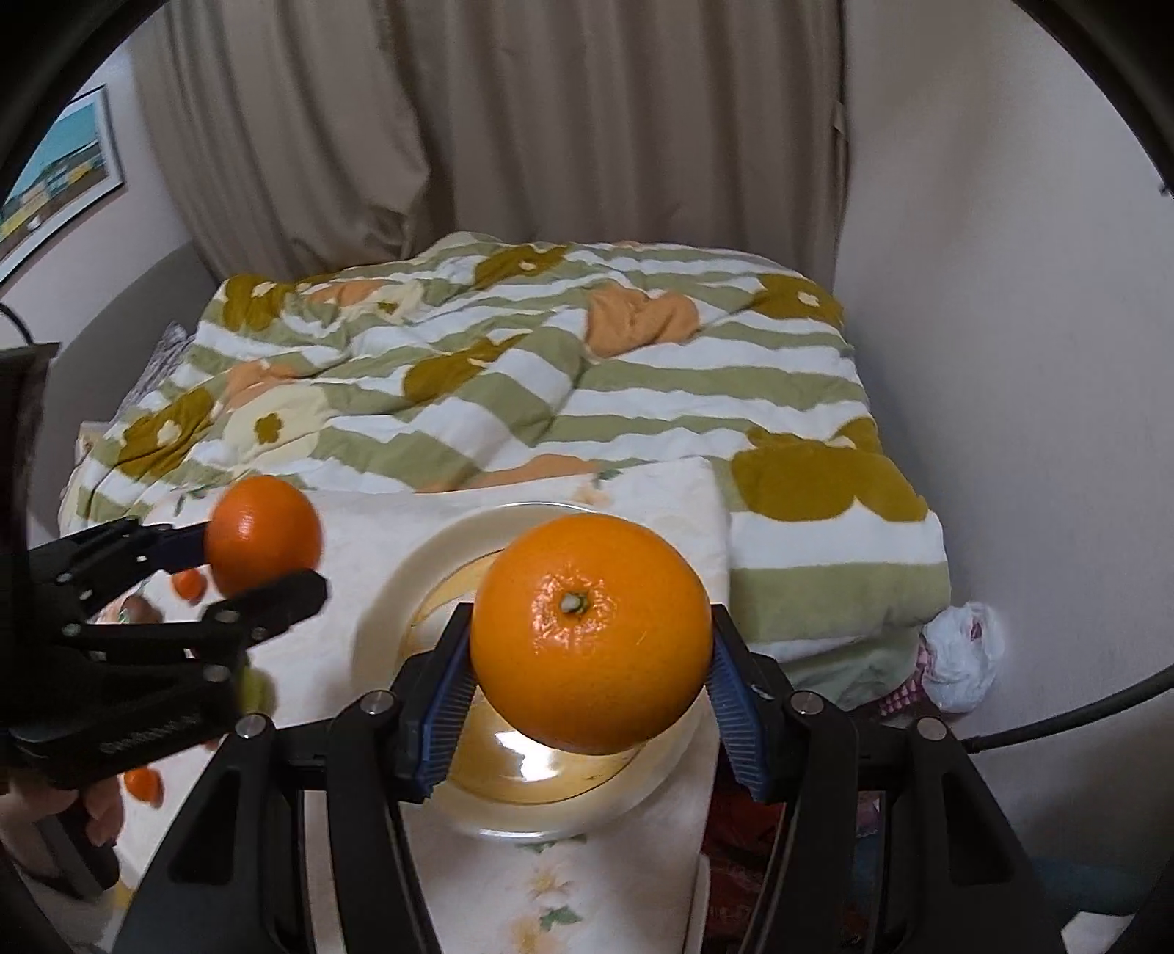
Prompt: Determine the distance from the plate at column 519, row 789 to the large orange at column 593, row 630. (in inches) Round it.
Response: 7

